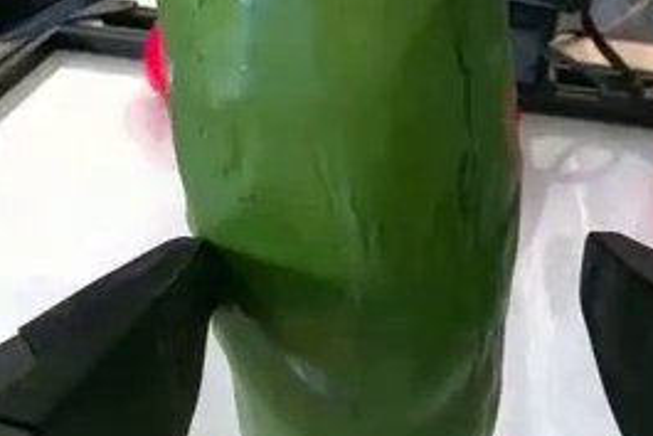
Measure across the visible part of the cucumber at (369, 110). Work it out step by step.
True size ≈ 4.3 cm
Edge pixels: (174, 137), (511, 91)
Size in pixels = √((511 − 174)² + (137 − 91)²) = 340 px
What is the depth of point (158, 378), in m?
0.08
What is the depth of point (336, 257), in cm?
9.6
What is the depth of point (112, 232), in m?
0.44
